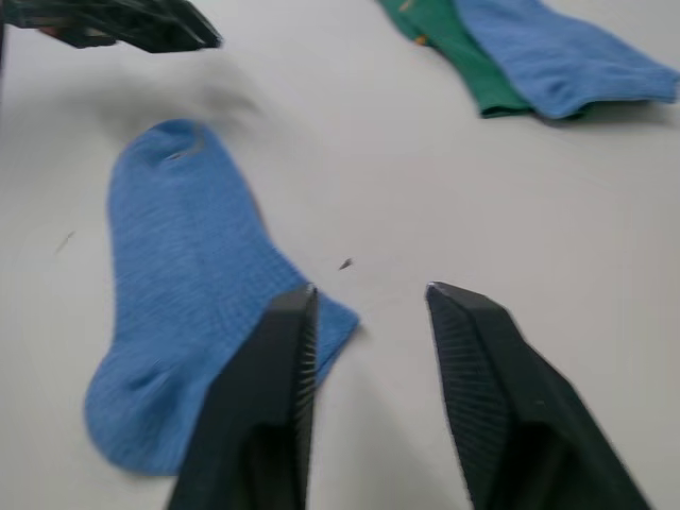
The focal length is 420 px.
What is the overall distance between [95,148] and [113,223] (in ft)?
0.309

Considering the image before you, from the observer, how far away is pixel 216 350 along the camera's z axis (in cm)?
16.5

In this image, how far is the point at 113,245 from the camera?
215 mm

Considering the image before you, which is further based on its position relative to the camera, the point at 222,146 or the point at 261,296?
the point at 222,146

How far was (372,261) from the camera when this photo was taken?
0.198 m

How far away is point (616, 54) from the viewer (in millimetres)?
285

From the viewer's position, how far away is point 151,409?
14.3 centimetres

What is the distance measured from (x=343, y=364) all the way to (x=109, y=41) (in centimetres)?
24.7

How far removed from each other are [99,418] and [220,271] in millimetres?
75

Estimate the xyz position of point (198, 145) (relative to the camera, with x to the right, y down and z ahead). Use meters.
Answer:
(-0.090, -0.068, 0.263)

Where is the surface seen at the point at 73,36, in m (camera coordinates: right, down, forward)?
(-0.160, -0.130, 0.247)

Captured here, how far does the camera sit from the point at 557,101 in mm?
259

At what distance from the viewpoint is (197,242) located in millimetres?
207

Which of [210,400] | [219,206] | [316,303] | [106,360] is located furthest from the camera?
[219,206]

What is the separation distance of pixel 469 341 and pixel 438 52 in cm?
32.0

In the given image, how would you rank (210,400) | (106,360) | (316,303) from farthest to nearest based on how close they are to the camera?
(106,360)
(316,303)
(210,400)

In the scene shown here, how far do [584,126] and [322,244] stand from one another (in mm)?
181

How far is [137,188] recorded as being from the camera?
24.3 centimetres

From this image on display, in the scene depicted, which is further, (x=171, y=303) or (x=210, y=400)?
(x=171, y=303)

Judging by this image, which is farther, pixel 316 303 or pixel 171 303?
pixel 171 303

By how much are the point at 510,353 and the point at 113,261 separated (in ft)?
0.655

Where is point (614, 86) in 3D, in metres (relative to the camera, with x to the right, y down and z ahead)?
(0.171, -0.103, 0.256)

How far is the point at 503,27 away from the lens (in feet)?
1.064
